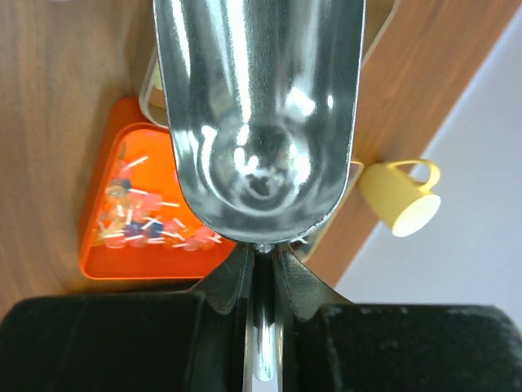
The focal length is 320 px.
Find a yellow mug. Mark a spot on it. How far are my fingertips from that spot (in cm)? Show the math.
Where the fingertips would meet: at (264, 240), depth ≈ 14.9 cm
Yellow mug: at (404, 203), depth ≈ 44.9 cm
Ahead = object depth - fingertip depth = 44.9 - 14.9 = 30.0 cm
Right of the fingertips ≈ 19.4 cm
Down from the fingertips ≈ -1.4 cm
Total distance = √(ahead² + right² + down²) = √(30.0² + 19.4² + (-1.4)²) = 35.8 cm
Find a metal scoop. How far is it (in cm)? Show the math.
Position in the image: (259, 73)
Edges: (170, 123), (353, 123)
Size in the image = 353 - 170 = 183 px
Actual size ≈ 6.0 cm
Depth = focal length × actual size / size in the image = 320 × 6.0 / 183 = 10.5 cm
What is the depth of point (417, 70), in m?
0.427
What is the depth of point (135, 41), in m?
0.265
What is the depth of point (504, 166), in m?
0.465
